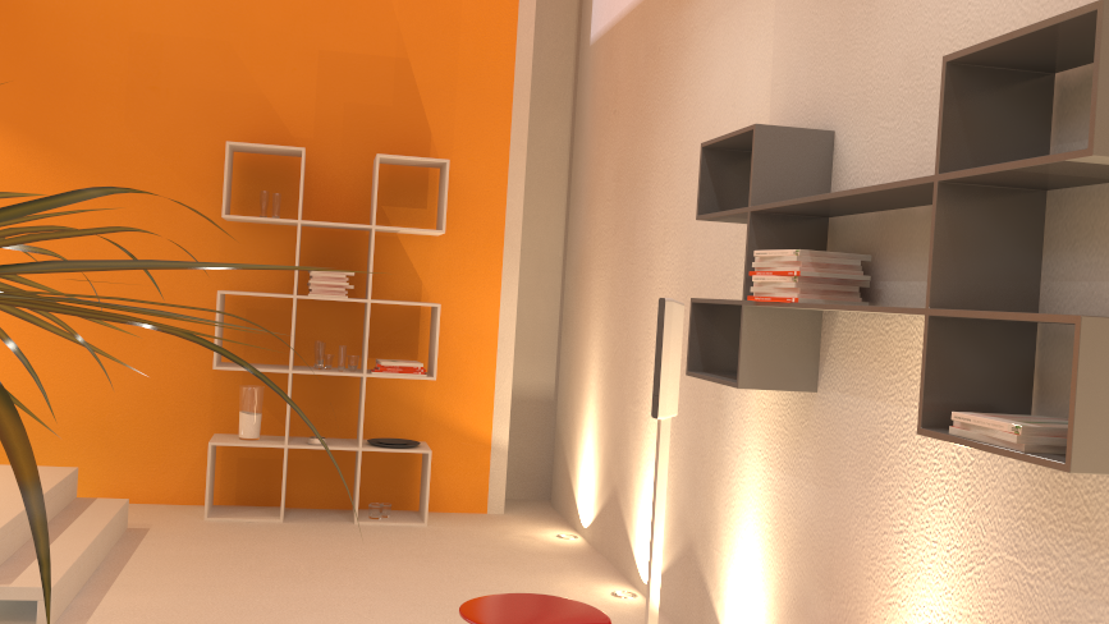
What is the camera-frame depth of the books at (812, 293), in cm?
317.8
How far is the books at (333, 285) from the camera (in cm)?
620.7
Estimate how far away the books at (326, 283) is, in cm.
620.3
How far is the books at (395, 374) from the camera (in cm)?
623.6
